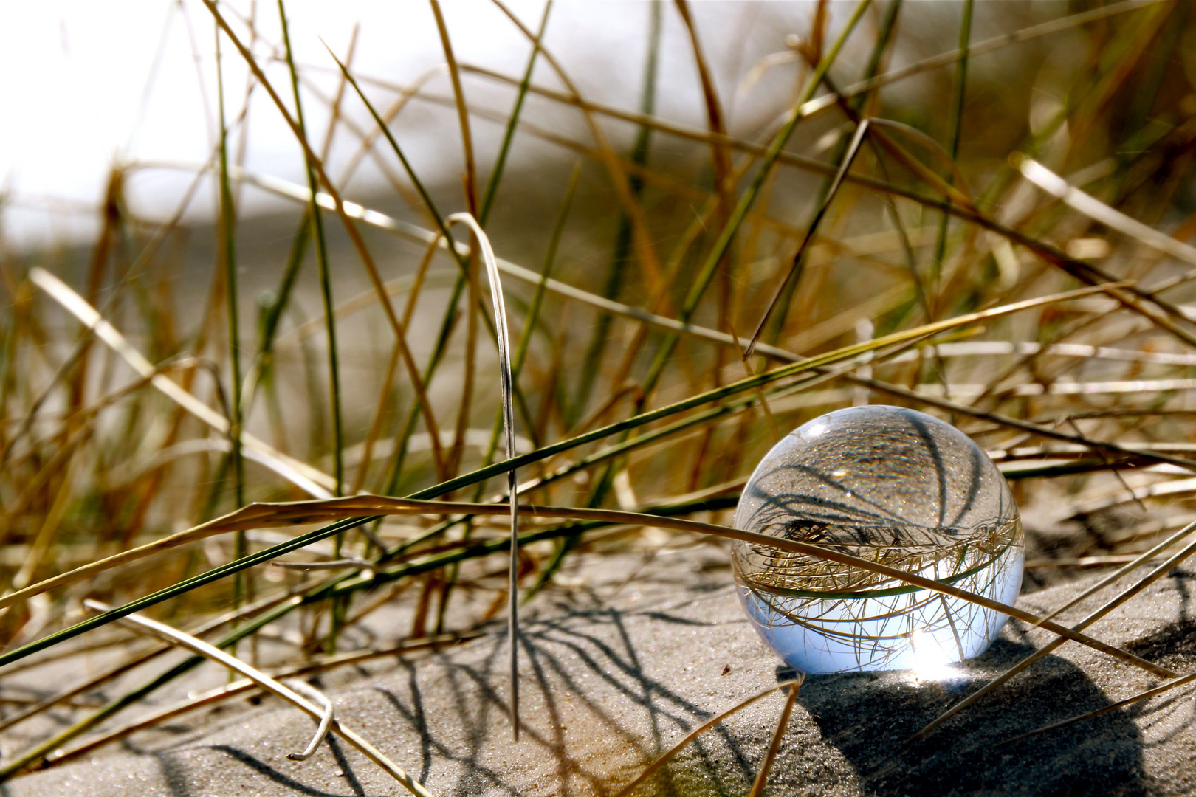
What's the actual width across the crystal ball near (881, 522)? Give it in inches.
approx. 3.2 in
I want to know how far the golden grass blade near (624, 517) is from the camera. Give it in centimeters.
approx. 32.3 cm
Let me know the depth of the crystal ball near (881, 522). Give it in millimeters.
approx. 340 mm
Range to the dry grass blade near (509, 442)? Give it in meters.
approx. 0.319 m
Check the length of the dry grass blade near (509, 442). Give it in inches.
approx. 5.6 in
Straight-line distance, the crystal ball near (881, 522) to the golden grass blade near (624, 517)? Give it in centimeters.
approx. 7.4 cm
